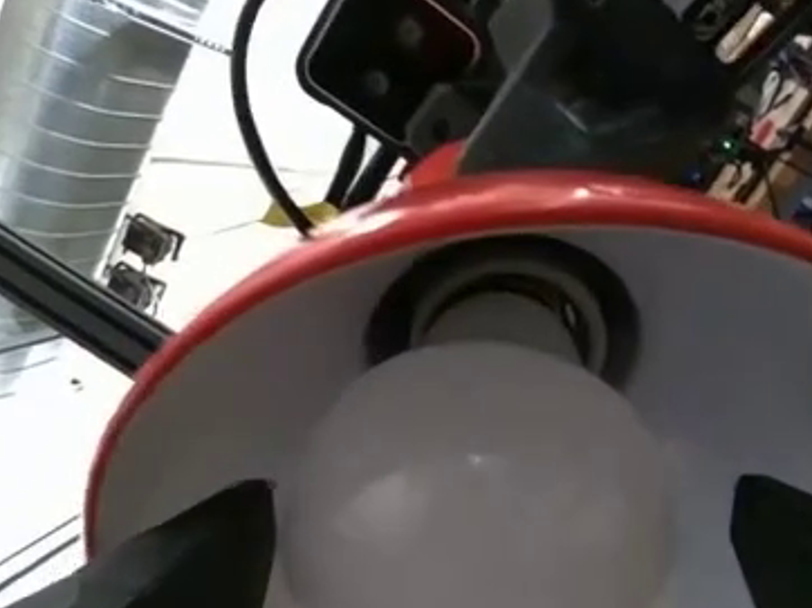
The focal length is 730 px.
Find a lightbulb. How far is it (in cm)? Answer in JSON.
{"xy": [483, 537], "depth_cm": 9.2}
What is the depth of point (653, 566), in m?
0.095
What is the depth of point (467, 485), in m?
0.092
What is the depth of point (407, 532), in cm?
9.3
